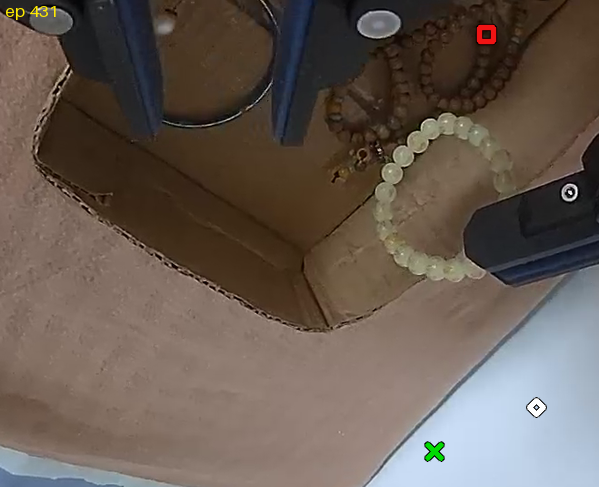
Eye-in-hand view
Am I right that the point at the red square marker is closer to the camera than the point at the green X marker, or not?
Yes.
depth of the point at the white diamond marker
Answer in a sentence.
The range from the camera to the point at the white diamond marker is 15.2 inches.
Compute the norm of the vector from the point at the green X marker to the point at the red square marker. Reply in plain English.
Straight-line distance, the point at the green X marker to the point at the red square marker: 13.1 inches.
